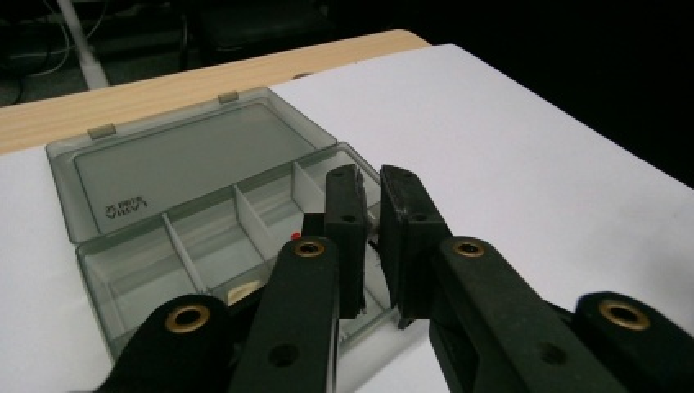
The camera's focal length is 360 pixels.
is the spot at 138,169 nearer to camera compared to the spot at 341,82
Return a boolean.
True
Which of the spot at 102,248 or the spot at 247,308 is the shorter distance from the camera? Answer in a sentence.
Between the spot at 102,248 and the spot at 247,308, the one closer to the camera is the spot at 247,308.
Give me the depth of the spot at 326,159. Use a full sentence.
The distance between the camera and the spot at 326,159 comes out to 29.4 centimetres.
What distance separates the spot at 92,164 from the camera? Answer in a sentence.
From where the picture was taken, the spot at 92,164 is about 27.9 centimetres away.
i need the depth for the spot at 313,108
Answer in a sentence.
The estimated depth of the spot at 313,108 from the camera is 37.7 centimetres.
